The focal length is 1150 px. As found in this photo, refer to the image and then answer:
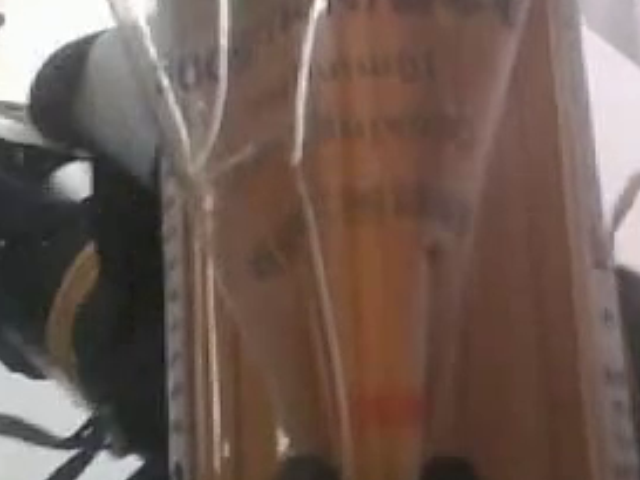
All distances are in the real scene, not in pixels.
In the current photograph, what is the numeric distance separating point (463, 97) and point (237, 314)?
0.032 meters

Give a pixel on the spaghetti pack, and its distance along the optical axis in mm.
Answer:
(362, 148), 113 mm

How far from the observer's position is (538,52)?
0.127 metres

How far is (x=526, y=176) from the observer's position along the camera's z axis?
0.408 ft

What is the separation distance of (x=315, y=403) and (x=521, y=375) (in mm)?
24

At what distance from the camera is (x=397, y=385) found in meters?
0.110

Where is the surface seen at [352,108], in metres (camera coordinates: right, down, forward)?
(0.003, -0.013, 0.114)

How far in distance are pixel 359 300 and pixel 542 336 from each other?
2.4 centimetres

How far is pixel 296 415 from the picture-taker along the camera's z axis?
0.375 feet

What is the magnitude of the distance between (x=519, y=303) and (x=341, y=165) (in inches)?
1.01

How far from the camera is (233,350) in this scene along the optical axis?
0.409 feet

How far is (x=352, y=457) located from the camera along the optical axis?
10.9 cm

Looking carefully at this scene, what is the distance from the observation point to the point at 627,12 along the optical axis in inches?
42.75

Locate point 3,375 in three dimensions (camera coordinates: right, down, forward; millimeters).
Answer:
(-207, 89, 769)

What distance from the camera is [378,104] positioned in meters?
0.114
